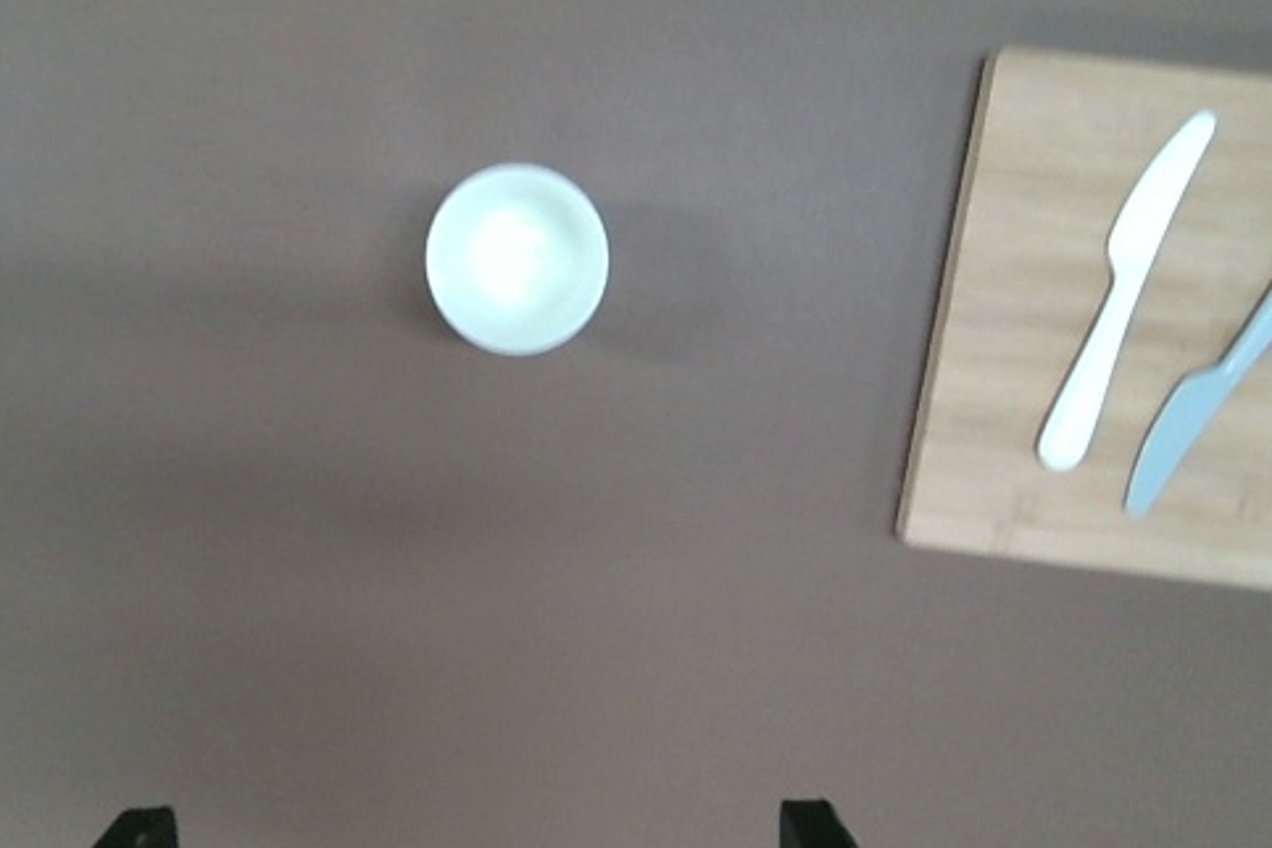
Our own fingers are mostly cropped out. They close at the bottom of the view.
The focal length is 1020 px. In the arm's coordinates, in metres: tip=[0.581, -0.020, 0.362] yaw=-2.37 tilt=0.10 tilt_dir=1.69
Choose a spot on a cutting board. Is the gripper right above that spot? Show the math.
Cutting board: at (1012, 341)
Going straight down, the gripper lands at: (561, 427)
Gap right in the picture ≈ 0.217 m
Gap up in the picture ≈ 0.044 m
Picture right, in the arm's axes = (cos(yaw), sin(yaw)) = (cos(-2.37), sin(-2.37)) = (-0.717, -0.697)
Picture up, in the arm's axes = (-sin(yaw), cos(yaw)) = (0.697, -0.717)
Move = gap right × picture right + gap up × picture up = 0.217 × (-0.717, -0.697) + 0.044 × (0.697, -0.717) = (-0.125, -0.183) m
Goal = tip + move = (0.581, -0.020) + (-0.125, -0.183) = (0.456, -0.203) m
Length of the move = √((-0.125)² + (-0.183)²) = 0.222 m
Lined up (within 0.02 m)? 0.222 ≥ 0.02, so no
